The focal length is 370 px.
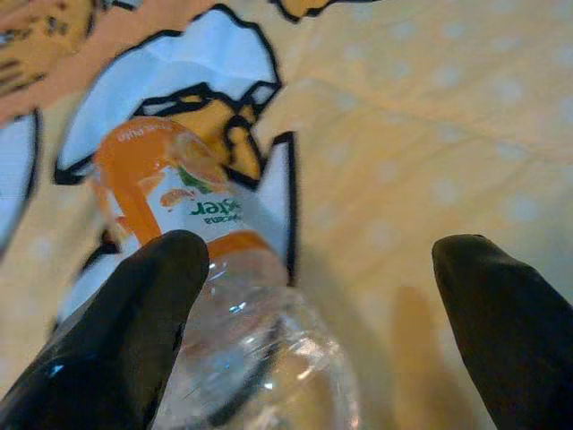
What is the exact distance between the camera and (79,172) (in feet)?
0.638

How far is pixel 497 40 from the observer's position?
16.2 centimetres

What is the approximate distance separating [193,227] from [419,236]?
0.259 ft

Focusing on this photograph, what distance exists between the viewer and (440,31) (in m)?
0.173

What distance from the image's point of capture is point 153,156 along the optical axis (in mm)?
147

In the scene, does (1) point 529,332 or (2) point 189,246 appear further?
(2) point 189,246

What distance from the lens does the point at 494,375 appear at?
75mm

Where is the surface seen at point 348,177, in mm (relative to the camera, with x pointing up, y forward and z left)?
(15, 153, -24)

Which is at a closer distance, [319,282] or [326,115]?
[319,282]

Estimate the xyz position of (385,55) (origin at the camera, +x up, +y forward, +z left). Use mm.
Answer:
(74, 176, -45)

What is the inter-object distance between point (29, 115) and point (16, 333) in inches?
5.79

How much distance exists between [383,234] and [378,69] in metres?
0.083

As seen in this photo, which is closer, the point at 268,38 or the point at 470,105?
the point at 470,105

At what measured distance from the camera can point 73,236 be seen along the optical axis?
0.175 m

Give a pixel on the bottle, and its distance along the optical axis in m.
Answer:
(225, 270), 0.117 m

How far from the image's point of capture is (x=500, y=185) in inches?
5.23

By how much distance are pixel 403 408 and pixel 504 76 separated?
133mm

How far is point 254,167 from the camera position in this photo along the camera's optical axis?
169 mm
